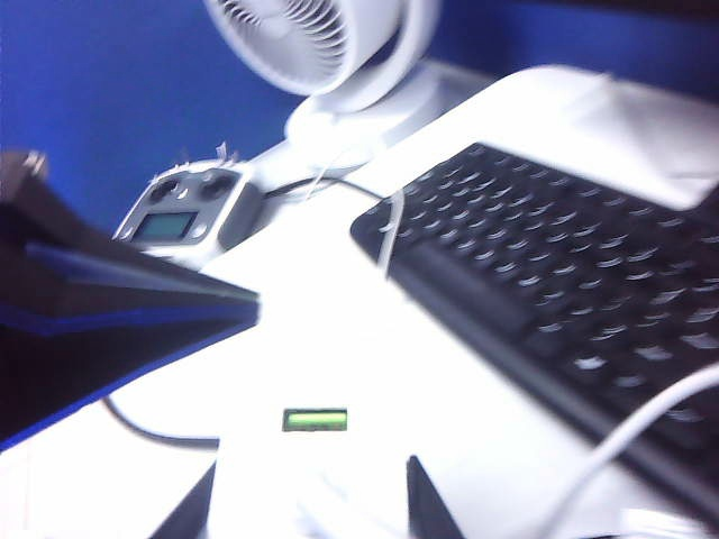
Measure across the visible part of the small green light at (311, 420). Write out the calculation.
Actual size ≈ 1.1 cm
Edges: (283, 420), (346, 420)
Size in pixels = 346 − 283 = 63 px
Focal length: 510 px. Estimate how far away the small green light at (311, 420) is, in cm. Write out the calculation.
Depth = focal length × actual size ÷ size in pixels = 510 × 1.1 ÷ 63 = 8.9 cm
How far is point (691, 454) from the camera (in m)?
0.204
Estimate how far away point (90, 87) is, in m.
0.600
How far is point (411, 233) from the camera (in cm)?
37.5
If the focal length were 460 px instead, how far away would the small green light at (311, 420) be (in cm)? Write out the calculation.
Depth = focal length × actual size ÷ size in pixels = 460 × 1.1 ÷ 63 = 8.0 cm
